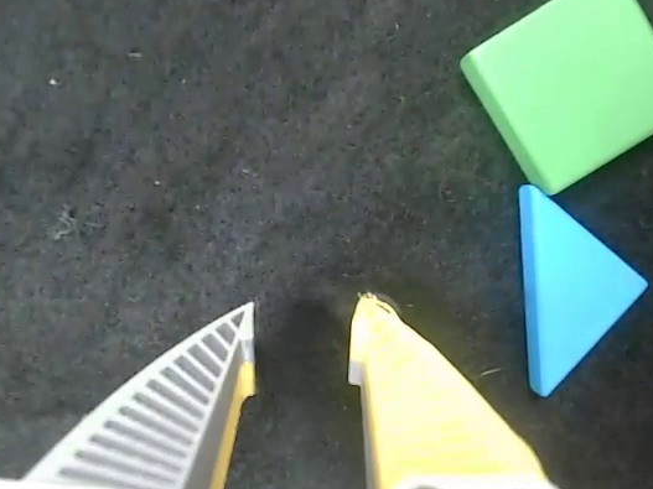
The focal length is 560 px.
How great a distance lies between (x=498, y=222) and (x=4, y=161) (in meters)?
0.115

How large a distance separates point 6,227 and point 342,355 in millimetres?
85

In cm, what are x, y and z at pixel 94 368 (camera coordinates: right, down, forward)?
(-5.6, 3.0, 13.5)

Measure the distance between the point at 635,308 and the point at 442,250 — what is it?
0.149 feet

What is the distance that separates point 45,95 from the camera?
0.412ft

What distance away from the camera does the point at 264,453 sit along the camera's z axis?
13.8 cm

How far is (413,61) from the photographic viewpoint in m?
0.126

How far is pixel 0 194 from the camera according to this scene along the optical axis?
12.8cm

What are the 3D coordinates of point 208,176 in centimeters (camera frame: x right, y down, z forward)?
(-2.7, -1.6, 12.9)

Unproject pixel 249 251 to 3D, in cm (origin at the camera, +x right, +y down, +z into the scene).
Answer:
(-1.8, 0.2, 13.1)

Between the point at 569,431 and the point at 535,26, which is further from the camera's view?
the point at 569,431

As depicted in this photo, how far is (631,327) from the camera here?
13.5cm

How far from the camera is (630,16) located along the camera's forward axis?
11.8 centimetres

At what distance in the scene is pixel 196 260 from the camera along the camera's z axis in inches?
5.17

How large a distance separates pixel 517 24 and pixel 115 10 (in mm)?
86

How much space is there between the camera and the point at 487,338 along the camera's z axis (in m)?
0.135

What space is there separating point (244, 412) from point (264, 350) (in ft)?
0.054

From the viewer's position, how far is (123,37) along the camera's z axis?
0.407 feet
